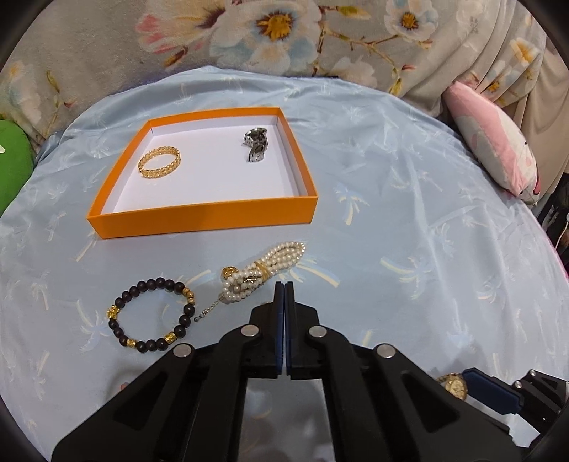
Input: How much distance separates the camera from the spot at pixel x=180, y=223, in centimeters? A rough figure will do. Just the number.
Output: 16
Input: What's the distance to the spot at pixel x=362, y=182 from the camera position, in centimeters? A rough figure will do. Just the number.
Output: 24
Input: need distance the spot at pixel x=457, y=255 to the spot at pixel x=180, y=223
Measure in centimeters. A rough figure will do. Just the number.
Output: 28
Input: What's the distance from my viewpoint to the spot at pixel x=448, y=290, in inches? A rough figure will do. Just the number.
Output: 6
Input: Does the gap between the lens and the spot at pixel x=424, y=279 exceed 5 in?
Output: yes
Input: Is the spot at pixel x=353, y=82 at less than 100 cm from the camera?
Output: yes
